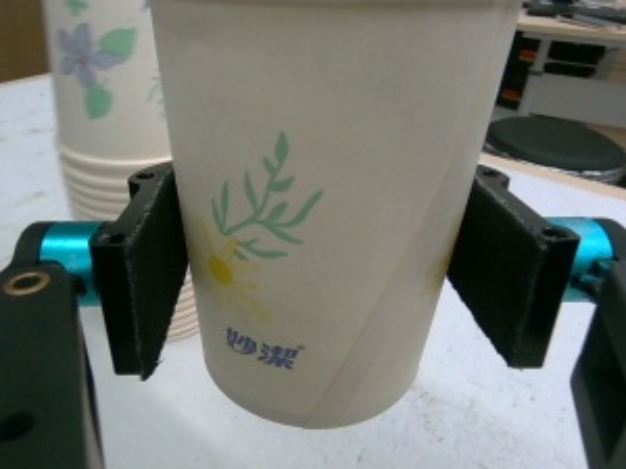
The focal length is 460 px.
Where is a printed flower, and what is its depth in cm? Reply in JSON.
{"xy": [226, 272], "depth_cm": 8.3}
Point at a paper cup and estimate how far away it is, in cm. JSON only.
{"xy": [330, 67], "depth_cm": 6.1}
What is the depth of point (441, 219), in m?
0.08
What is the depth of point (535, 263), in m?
0.07
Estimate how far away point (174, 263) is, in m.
0.10
